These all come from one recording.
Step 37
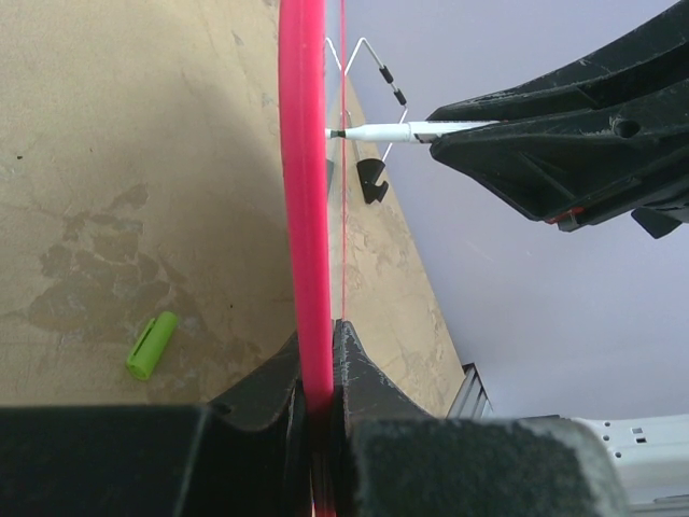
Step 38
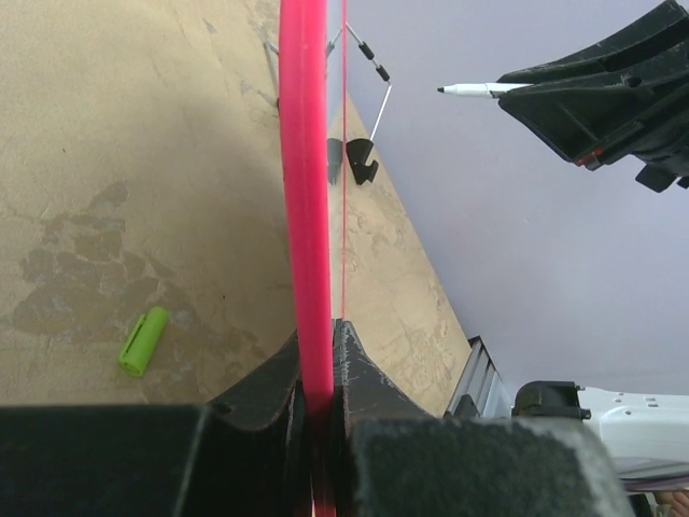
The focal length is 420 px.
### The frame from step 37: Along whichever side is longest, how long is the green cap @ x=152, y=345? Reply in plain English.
4.2 centimeters.

